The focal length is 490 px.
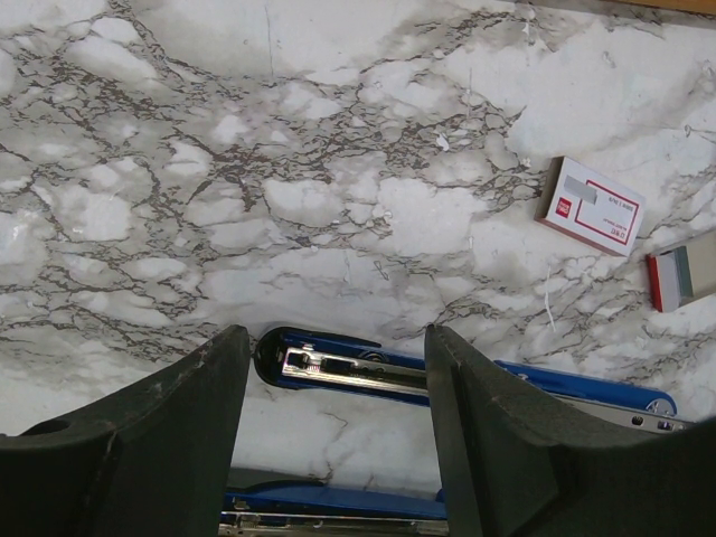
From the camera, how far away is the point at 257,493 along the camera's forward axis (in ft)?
0.762

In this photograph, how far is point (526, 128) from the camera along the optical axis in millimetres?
280

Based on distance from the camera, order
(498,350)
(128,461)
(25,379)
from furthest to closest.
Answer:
(498,350), (25,379), (128,461)

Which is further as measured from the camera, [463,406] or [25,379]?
[25,379]

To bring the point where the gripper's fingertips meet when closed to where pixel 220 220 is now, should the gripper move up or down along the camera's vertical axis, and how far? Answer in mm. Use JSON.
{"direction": "up", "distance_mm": 43}

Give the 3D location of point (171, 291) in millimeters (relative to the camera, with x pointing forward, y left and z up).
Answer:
(224, 86, -11)

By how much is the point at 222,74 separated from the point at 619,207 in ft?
0.780

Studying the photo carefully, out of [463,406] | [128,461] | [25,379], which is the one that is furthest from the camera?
[25,379]

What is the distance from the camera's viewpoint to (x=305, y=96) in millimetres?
239

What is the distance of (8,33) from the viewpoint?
0.199 m

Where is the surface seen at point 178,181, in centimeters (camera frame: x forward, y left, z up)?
(22.2, 8.2, 4.0)

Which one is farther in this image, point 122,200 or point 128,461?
point 122,200

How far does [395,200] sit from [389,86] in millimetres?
59

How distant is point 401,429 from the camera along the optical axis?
0.266 metres

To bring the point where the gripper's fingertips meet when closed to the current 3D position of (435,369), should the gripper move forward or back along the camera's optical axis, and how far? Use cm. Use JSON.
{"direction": "back", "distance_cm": 2.0}

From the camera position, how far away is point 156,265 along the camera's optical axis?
22.2cm

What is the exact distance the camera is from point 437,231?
0.266 meters

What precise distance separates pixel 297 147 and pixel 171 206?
0.215 ft

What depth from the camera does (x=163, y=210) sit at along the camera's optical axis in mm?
221

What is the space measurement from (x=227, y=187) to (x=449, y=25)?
0.485ft

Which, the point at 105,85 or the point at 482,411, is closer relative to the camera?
the point at 482,411

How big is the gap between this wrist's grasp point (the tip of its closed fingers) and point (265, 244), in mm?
101

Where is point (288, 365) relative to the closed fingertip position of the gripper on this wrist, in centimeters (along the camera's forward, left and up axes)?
(6.6, 2.5, -2.2)

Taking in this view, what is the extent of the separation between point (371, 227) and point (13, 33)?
0.175 metres

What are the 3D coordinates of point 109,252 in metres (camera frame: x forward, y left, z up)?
(0.215, 0.111, 0.007)

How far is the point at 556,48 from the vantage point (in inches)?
11.14

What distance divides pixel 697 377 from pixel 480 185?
0.729 ft
